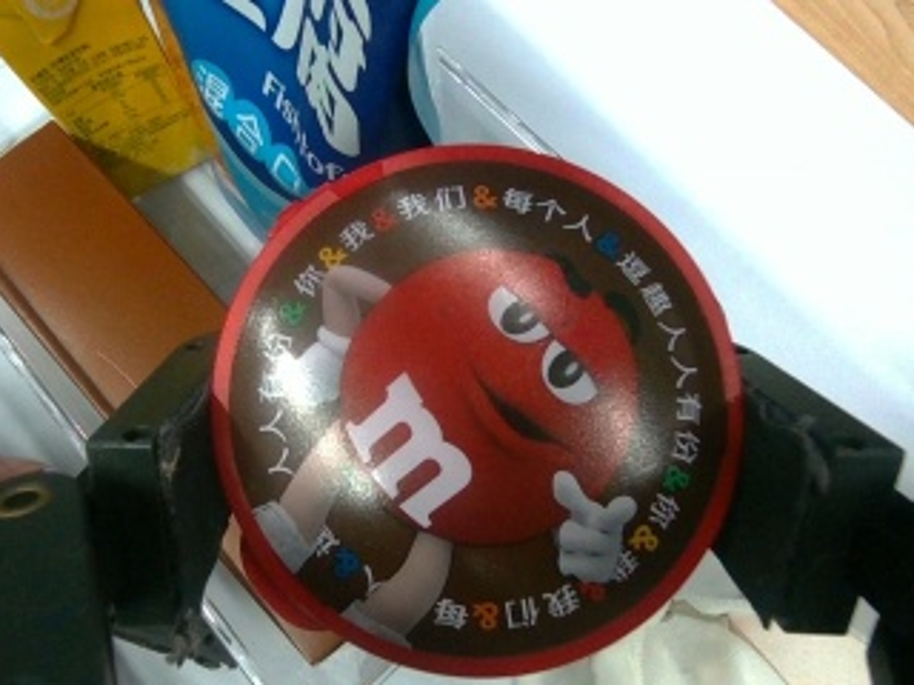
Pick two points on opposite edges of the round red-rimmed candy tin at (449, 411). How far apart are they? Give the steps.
True size ~ 6.7 cm
Edge pixels: (215, 411), (738, 411)
Apparent size = 738 - 215 = 523 px
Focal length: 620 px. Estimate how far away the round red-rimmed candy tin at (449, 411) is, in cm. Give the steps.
Distance = focal length * true size / apparent size = 620 * 6.7 / 523 = 7.9 cm
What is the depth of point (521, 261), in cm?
8.2
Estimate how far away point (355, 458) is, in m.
0.08
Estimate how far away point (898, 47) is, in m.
0.31
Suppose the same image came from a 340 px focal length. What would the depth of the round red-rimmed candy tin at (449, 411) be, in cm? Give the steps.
Distance = focal length * true size / apparent size = 340 * 6.7 / 523 = 4.4 cm
